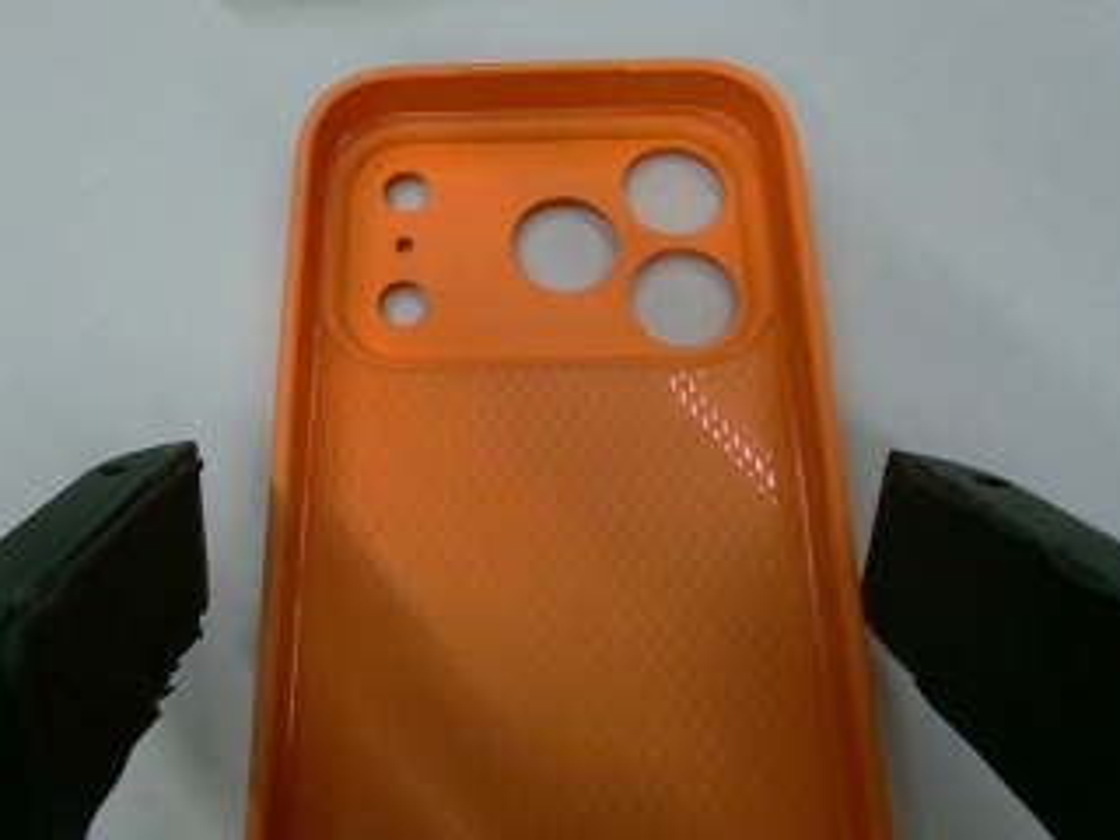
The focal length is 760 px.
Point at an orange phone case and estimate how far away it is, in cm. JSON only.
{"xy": [554, 509], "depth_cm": 10.8}
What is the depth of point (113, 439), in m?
0.119
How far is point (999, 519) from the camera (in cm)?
6.9
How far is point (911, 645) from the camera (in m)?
0.081
